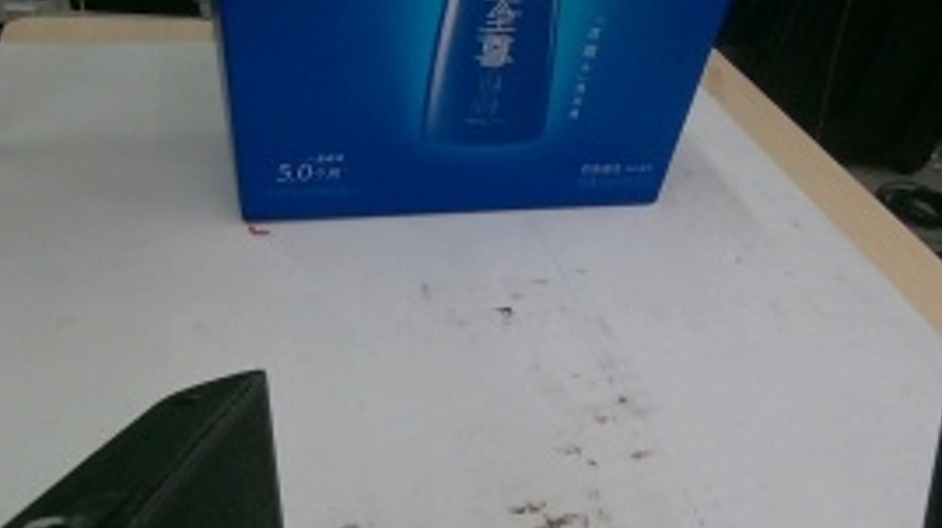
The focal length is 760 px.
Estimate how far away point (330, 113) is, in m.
0.367
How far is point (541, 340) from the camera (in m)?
0.372
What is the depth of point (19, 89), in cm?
45.6
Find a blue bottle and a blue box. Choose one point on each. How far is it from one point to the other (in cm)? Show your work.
Blue bottle: at (499, 22), depth ~ 36.0 cm
Blue box: at (463, 75), depth ~ 37.3 cm
Difference across the image ~ 2.7 cm
Depth difference = 37.3 - 36.0 = 1.3 cm
Straight-line distance = sqrt(difference across the image**2 + depth difference**2) = sqrt(2.7**2 + 1.3**2) = 3.0 cm
